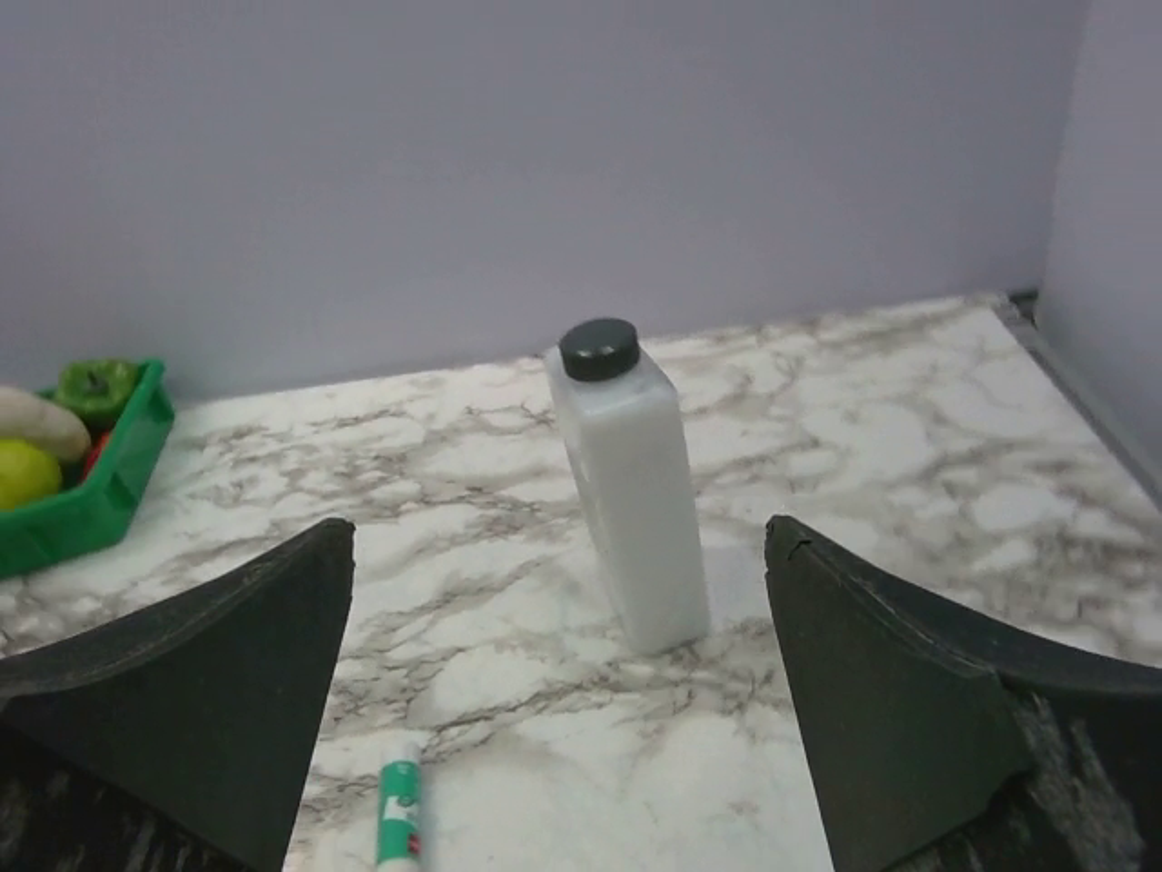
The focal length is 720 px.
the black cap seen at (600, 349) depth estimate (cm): 30.5
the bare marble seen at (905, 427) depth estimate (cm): 50.2
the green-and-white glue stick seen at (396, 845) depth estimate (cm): 31.3
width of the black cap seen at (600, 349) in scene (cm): 3.4
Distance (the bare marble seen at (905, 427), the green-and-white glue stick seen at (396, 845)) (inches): 16.1
